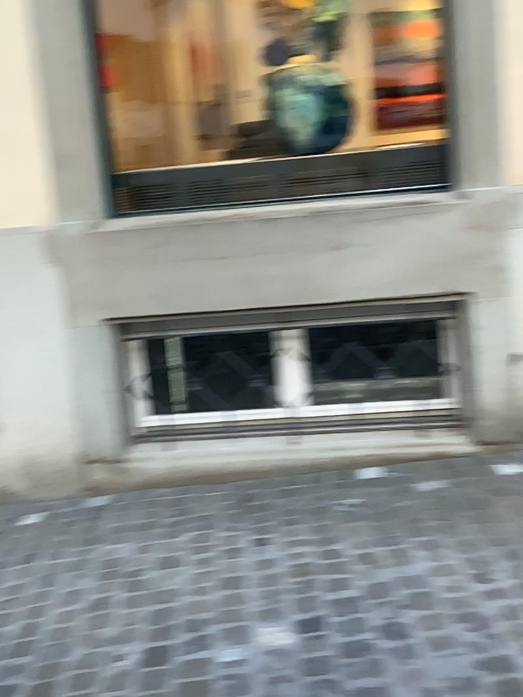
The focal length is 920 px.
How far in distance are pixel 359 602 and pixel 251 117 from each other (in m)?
2.20

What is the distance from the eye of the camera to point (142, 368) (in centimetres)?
408

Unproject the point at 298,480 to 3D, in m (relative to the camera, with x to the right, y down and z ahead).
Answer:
(0.15, 0.54, 3.80)

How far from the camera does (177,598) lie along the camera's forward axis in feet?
9.69

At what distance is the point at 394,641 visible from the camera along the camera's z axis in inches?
100

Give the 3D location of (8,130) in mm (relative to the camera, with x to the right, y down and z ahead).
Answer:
(-1029, -887, 3679)

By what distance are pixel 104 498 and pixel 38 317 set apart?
31.9 inches

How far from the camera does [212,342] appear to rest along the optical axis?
4.10m

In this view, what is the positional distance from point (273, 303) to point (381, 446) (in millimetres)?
763

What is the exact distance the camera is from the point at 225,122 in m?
4.03

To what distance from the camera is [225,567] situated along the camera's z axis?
10.2 feet

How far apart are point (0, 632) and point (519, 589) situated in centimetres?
157

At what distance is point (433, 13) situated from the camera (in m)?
3.52

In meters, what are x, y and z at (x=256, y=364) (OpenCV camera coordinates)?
(-0.03, 0.07, 4.11)

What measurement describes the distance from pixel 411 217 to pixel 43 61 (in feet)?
5.31

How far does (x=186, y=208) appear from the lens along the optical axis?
3.97 metres

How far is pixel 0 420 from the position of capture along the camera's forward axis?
3948 mm
